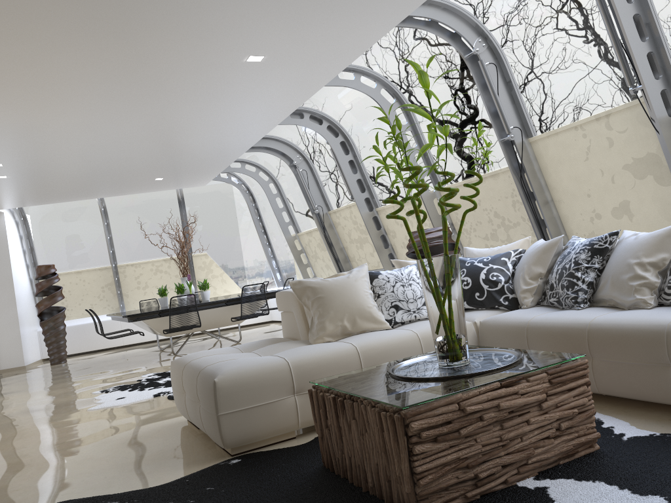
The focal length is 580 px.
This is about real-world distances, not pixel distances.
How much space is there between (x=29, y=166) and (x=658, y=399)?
7.61 m

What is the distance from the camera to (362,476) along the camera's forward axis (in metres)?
2.45

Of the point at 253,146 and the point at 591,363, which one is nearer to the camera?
the point at 591,363

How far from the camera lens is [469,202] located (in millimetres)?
6738

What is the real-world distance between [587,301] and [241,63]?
351 cm

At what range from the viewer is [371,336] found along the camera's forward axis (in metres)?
3.80

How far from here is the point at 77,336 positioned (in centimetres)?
1174

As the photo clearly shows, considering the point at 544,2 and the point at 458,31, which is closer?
the point at 544,2

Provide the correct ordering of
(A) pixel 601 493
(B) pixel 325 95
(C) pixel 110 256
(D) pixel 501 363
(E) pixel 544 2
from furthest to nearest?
(C) pixel 110 256 > (B) pixel 325 95 > (E) pixel 544 2 > (D) pixel 501 363 > (A) pixel 601 493

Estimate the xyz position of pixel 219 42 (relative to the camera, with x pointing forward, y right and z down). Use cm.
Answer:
(468, -94, -169)

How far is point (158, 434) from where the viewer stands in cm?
405

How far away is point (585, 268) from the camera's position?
142 inches

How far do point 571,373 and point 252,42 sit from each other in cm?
363

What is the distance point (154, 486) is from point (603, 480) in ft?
6.83

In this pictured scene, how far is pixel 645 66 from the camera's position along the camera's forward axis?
4271 mm

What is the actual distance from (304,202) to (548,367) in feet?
27.4

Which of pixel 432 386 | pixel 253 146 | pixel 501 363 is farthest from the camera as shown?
pixel 253 146

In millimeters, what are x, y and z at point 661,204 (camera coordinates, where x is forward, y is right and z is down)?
(4788, 2686, -386)

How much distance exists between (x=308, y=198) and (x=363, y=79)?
3.07 meters

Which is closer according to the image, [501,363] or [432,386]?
[432,386]

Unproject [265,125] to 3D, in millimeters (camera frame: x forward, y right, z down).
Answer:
(7422, -900, -1611)

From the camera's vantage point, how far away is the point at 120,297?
12.3 meters

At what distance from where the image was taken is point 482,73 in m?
5.49
